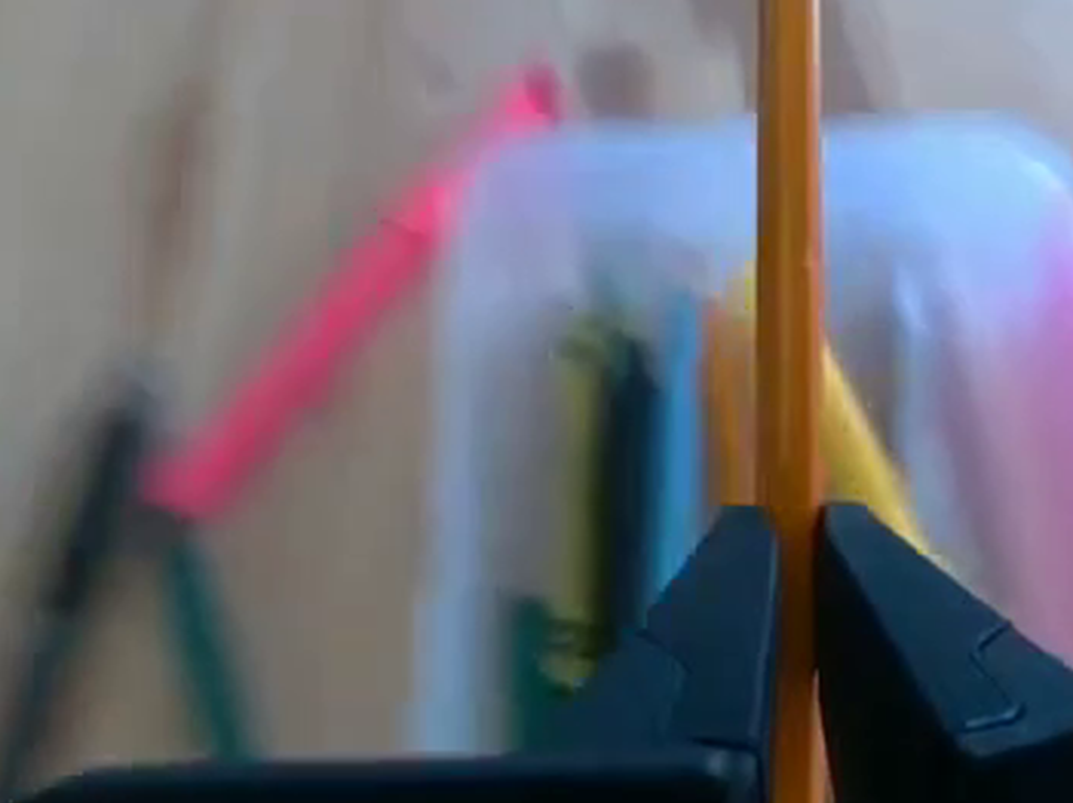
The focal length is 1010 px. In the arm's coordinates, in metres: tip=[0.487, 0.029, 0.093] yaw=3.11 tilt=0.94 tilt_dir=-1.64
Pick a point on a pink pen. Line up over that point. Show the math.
Pink pen: at (203, 467)
Going straight down, the gripper lands at: (723, 743)
Gap right in the image ≈ -0.104 m
Gap up in the image ≈ 0.049 m
Image right, in the arm's axes = (cos(yaw), sin(yaw)) = (cos(3.11), sin(3.11)) = (-1.000, 0.032)
Image up, in the arm's axes = (-sin(yaw), cos(yaw)) = (-0.032, -1.000)
Move = gap right · image right + gap up · image up = -0.104 · (-1.000, 0.032) + 0.049 · (-0.032, -1.000) = (0.102, -0.052) m
Target = tip + move = (0.487, 0.029) + (0.102, -0.052) = (0.589, -0.023) m
Distance to move = √(0.102² + (-0.052)²) = 0.114 m
Lined up already (within 0.02 m)? 0.114 ≥ 0.02, so no
